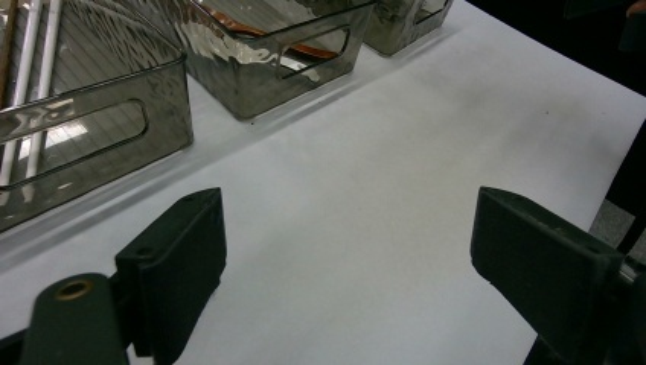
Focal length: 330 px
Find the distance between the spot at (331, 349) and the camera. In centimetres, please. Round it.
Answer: 19
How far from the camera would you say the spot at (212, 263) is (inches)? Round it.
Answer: 3
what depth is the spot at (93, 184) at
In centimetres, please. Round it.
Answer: 21
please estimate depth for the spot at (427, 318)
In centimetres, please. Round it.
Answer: 21
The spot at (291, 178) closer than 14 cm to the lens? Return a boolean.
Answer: false
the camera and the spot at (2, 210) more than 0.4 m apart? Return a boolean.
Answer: false
